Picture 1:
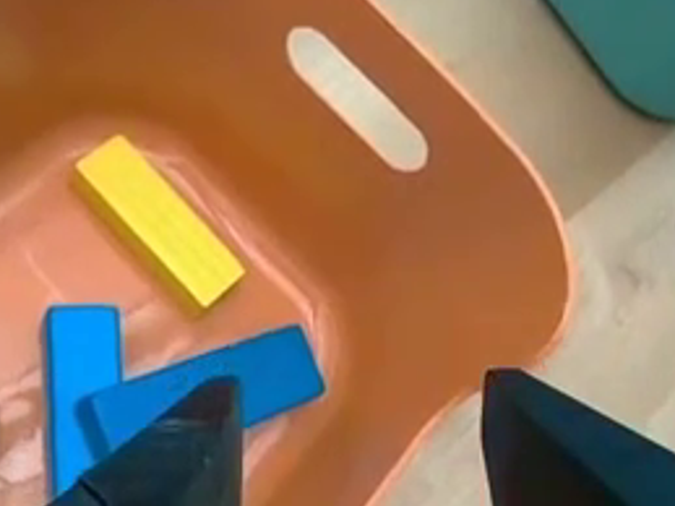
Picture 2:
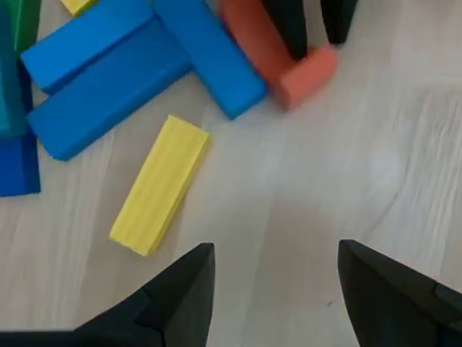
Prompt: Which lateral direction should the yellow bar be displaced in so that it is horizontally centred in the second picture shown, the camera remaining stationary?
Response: Right

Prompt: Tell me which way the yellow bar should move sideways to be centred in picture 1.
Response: Right

